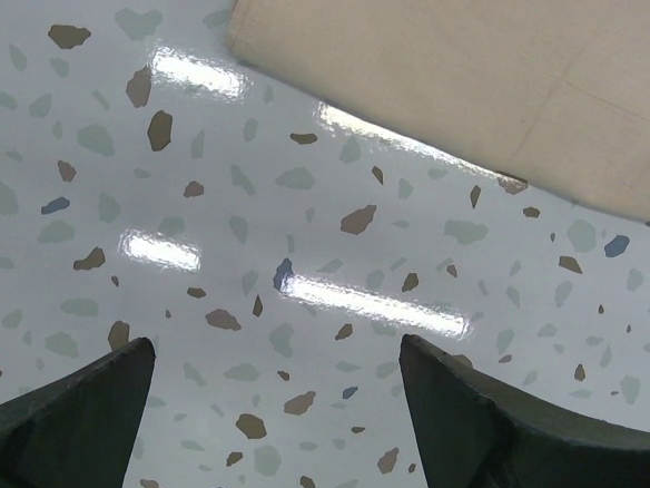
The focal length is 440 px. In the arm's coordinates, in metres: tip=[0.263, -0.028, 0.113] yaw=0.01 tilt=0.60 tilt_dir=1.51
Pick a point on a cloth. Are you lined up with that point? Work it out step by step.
Cloth: pixel (530, 89)
Where the gripper would land if lowered vertically: (275, 270)
Offset right in the picture ≈ 0.129 m
Offset up in the picture ≈ 0.097 m
Picture right, in the arm's axes = (cos(yaw), sin(yaw)) = (cos(0.01), sin(0.01)) = (1.000, 0.010)
Picture up, in the arm's axes = (-sin(yaw), cos(yaw)) = (-0.010, 1.000)
Move = offset right · picture right + offset up · picture up = 0.129 · (1.000, 0.010) + 0.097 · (-0.010, 1.000) = (0.128, 0.098) m
New position = tip + move = (0.263, -0.028) + (0.128, 0.098) = (0.391, 0.070) m
Length of the move = √(0.128² + 0.098²) = 0.161 m
Lined up (within 0.02 m)? 0.161 ≥ 0.02, so no
